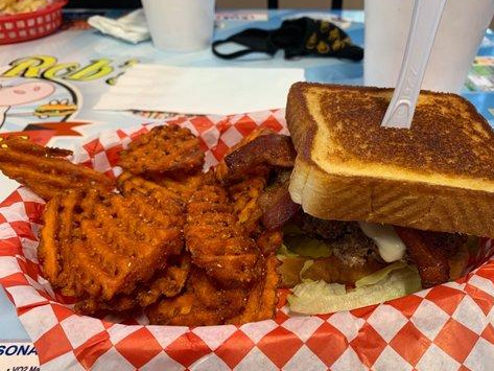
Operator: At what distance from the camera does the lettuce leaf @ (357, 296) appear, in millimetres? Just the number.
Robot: 331
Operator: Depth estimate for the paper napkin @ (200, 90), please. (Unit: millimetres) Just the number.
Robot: 533
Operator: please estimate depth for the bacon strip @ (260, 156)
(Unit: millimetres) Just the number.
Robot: 346
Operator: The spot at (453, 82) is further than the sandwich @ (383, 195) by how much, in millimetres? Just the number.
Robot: 158
